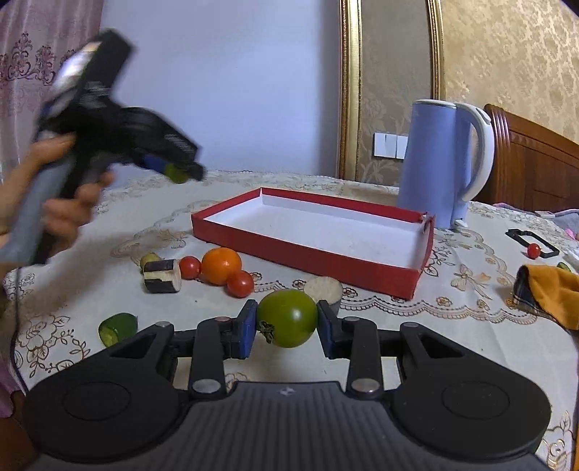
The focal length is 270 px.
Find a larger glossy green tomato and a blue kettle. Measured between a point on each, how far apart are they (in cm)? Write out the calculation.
Larger glossy green tomato: pixel (286, 313), depth ≈ 12.2 cm
Blue kettle: pixel (439, 183), depth ≈ 41.5 cm
Difference across the image ≈ 29.9 cm
Depth difference = 41.5 - 12.2 = 29.3 cm
Total distance = √(difference across the image² + depth difference²) = √(29.9² + 29.3²) = 41.9 cm
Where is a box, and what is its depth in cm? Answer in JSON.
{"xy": [368, 246], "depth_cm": 36.5}
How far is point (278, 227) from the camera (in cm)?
42.1
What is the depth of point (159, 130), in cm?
18.5
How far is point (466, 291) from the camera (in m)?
0.26
